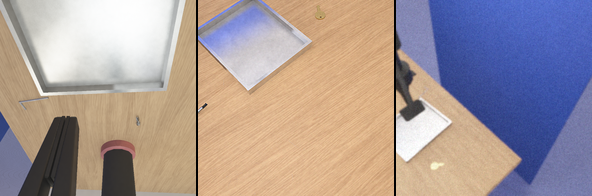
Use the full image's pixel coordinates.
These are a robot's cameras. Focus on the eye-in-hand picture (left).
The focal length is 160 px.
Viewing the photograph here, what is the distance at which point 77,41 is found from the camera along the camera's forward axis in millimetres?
229

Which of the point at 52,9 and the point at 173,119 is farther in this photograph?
the point at 173,119

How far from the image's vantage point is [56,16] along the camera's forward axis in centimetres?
21.0

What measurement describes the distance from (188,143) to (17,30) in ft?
1.37

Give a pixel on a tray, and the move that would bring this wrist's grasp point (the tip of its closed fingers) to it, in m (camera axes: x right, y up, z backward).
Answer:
[95,43], offset (0.015, 0.093, -0.131)

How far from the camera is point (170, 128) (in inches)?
13.61

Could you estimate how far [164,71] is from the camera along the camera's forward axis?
23.8 centimetres

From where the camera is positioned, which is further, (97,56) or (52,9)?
(97,56)

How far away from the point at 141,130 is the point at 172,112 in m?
0.08

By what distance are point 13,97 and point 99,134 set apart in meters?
0.20

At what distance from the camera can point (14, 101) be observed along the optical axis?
32.5cm

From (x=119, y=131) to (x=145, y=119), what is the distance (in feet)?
0.22

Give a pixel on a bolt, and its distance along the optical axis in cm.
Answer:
[137,120], 32.6 cm

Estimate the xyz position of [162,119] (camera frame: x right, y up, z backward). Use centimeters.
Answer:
(13.8, -4.6, -32.8)

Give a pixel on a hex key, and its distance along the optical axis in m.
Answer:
(31, 100), 0.316 m

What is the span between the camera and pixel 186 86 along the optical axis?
0.27 meters

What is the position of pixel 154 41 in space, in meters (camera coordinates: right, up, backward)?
(0.081, 0.080, -0.219)

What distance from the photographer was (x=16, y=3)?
0.20 metres

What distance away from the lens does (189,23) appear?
0.20m
